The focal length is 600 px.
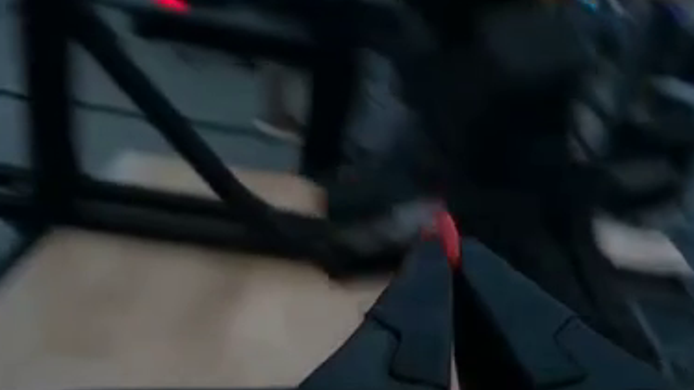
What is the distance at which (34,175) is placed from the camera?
0.602m

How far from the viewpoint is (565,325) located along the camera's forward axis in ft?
0.231

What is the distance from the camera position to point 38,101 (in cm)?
56.6

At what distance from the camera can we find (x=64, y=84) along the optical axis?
22.24 inches

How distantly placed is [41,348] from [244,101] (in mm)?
2518

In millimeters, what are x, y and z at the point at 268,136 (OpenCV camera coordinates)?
(-335, -255, 2640)

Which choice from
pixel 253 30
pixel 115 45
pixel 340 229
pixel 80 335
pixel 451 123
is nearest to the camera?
pixel 340 229

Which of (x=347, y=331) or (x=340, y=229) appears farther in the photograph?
(x=347, y=331)

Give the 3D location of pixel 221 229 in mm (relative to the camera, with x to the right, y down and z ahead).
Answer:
(-129, 35, 645)

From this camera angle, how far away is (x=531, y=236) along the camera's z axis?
0.805 ft

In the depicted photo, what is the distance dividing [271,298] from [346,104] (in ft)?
1.564

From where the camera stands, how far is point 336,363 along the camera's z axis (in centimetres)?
6.5

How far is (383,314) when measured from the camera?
0.249 feet

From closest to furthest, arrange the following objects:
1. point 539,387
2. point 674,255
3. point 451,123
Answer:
point 539,387, point 451,123, point 674,255

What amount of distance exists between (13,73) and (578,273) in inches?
118.97

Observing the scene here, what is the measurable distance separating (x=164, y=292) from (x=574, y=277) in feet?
1.381

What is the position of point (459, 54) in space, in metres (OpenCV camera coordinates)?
(0.054, -0.067, 0.283)

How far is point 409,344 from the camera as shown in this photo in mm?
68

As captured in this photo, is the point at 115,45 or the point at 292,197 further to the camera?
the point at 292,197

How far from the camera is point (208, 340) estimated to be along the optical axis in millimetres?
524

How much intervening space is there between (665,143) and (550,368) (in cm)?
24.6

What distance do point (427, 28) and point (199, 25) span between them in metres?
0.734

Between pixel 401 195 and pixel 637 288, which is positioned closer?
pixel 401 195
